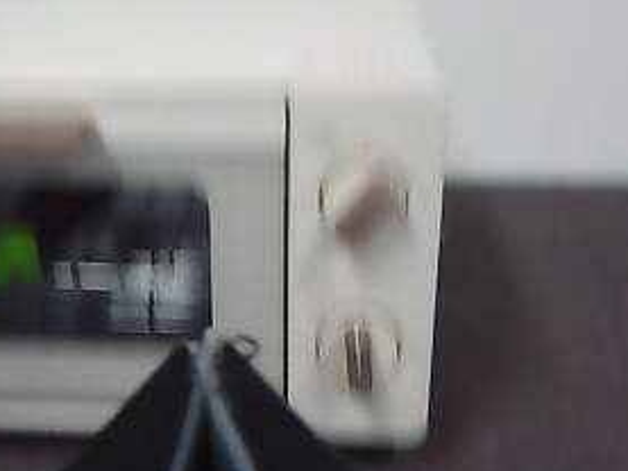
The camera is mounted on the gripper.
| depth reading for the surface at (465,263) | 0.704 metres. |
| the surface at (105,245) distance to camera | 0.451 metres. |
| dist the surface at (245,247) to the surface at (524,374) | 0.218 metres. |
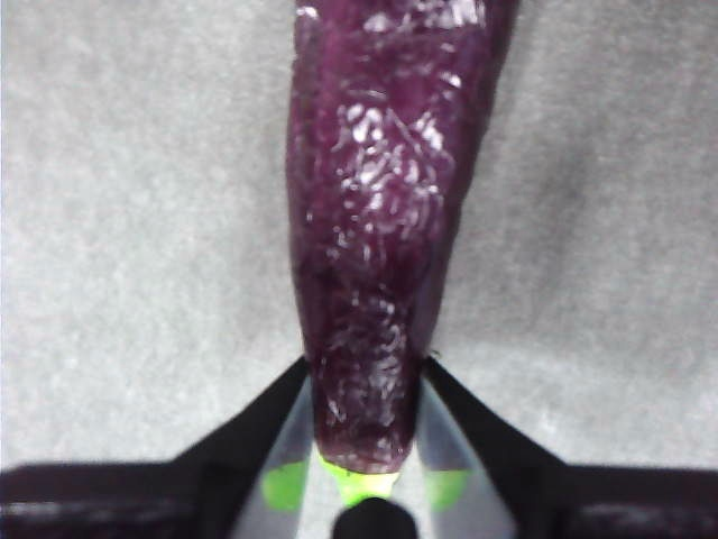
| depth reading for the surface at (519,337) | 0.133 metres. |
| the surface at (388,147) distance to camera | 0.091 metres. |
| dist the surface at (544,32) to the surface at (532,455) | 0.093 metres. |
